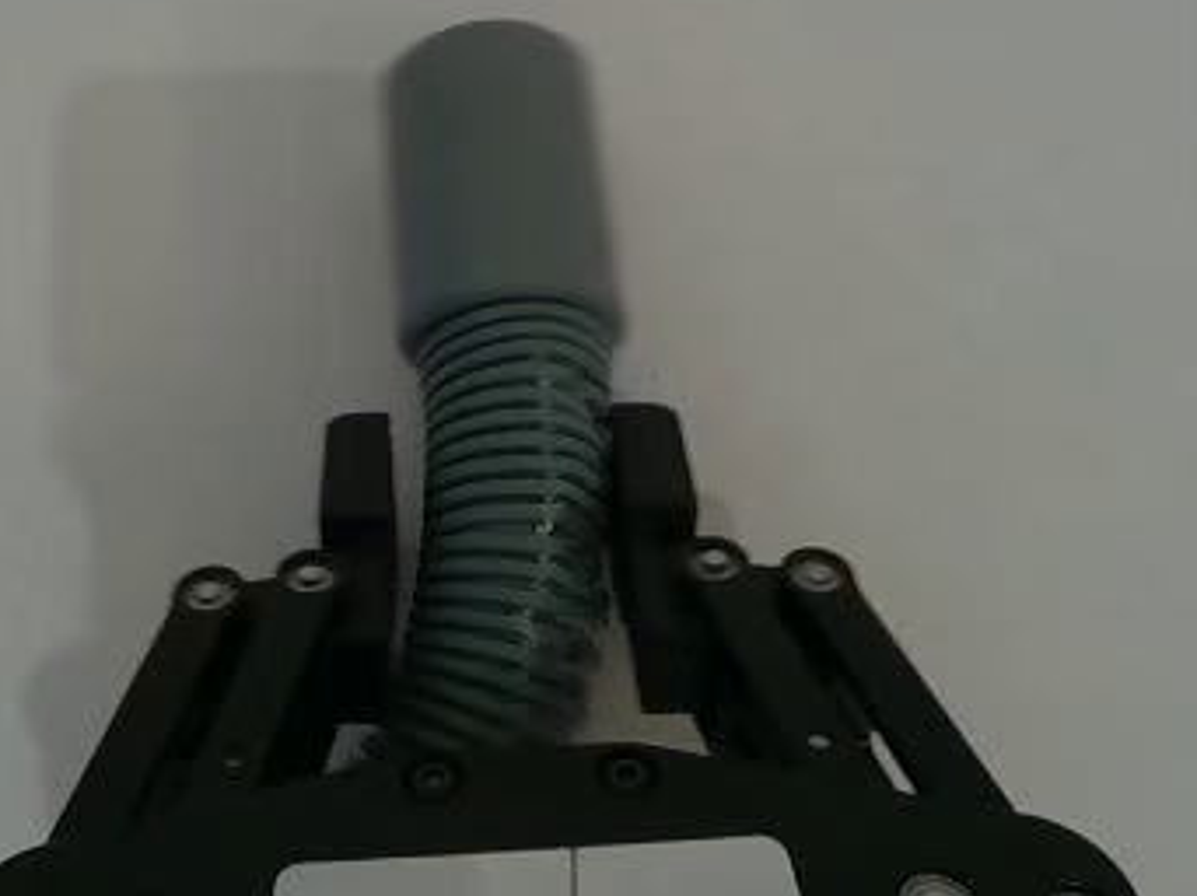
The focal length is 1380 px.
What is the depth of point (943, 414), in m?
0.160
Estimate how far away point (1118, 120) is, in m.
0.174
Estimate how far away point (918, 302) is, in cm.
16.6
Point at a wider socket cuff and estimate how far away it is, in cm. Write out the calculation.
Pixel: (509, 190)
Edge pixels: (390, 191), (603, 173)
Size in pixels = √((603 − 390)² + (191 − 173)²) = 214 px
Physical size ≈ 2.7 cm
Depth = focal length × physical size ÷ size in pixels = 1380 × 2.7 ÷ 214 = 17.4 cm
